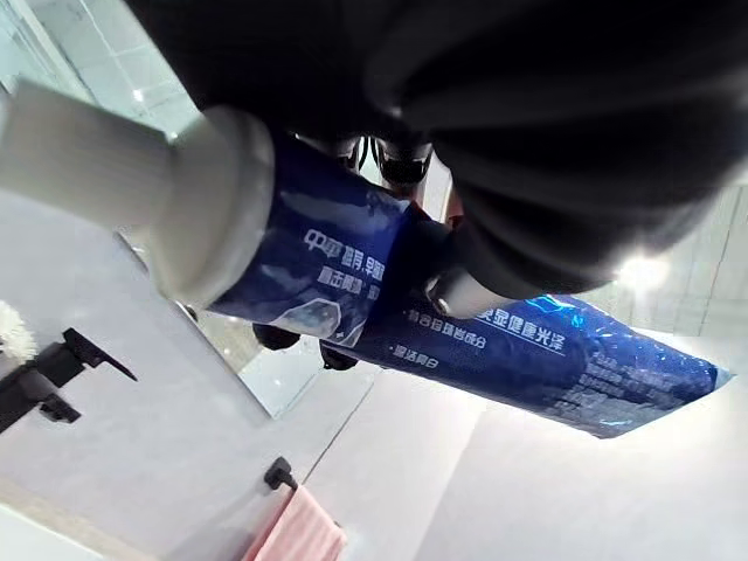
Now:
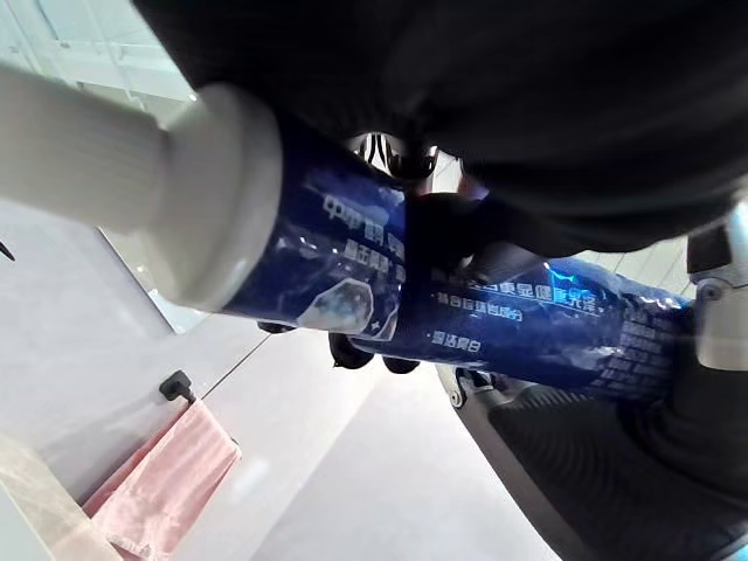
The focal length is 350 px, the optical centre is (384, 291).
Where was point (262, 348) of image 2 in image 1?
[354, 419]
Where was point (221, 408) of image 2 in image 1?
[322, 491]
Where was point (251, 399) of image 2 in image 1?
[349, 475]
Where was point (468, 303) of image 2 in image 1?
moved
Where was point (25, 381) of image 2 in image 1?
[147, 490]
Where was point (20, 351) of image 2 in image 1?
[141, 461]
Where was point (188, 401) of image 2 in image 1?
[291, 488]
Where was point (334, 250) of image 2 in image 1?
moved
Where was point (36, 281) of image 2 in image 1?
[152, 391]
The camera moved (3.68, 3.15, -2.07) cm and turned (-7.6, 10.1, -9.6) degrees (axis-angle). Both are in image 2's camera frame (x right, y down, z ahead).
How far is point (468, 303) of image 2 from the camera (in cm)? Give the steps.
Match in image 1: it moved, so can't triangulate
Depth by eye ≈ 9.8 cm
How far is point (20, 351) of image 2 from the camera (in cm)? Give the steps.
Match in image 1: (141, 461)
Lens distortion: small
Corrected for the turn = (141, 461) rotated by (7.6, -10.1, 9.6) degrees = (27, 377)
Disparity in y = 377 - 351 = 26 px
Pixels from centre = 377 - 291 = 86 px
Depth = (focal length · move down - pixels from centre · move ahead) / disparity = (350 · 3.15 - 86 · (-2.07)) / 26 = (1102.5 - (-178.02)) / 26 = 1280.52 / 26 = 49.3 cm
